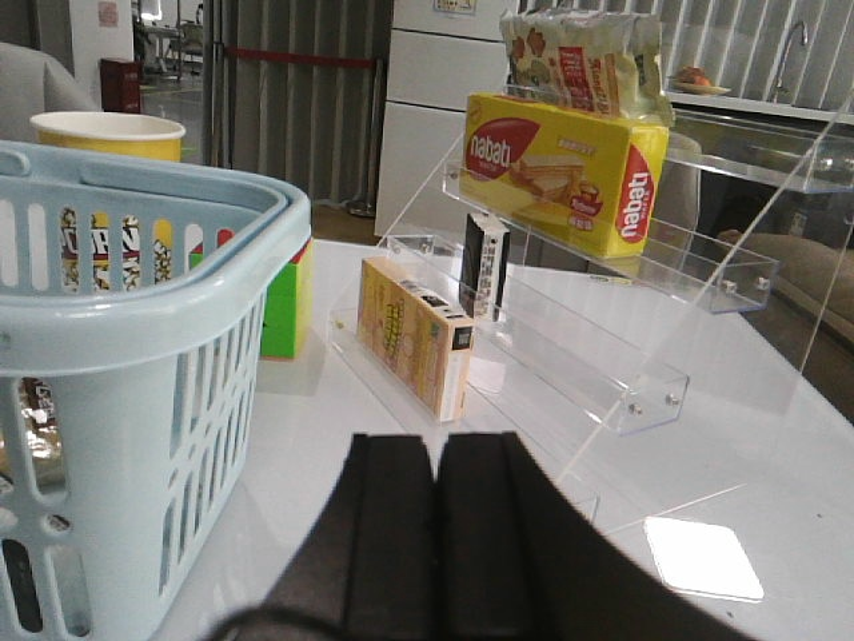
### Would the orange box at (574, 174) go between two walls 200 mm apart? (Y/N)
Y.

